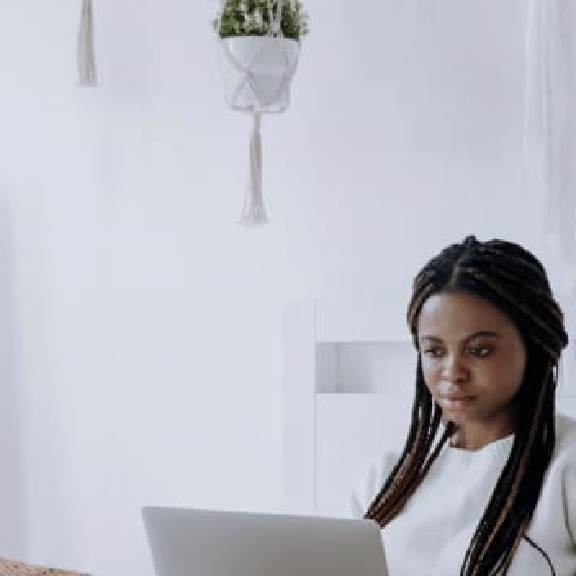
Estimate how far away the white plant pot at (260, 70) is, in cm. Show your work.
Endpoints: (220, 47), (300, 47)
True size ≈ 13.7 cm
Apparent size = 300 − 220 = 80 px
Focal length ≈ 1560 px
Distance = focal length × true size / apparent size = 1560 × 13.7 / 80 = 267.1 cm
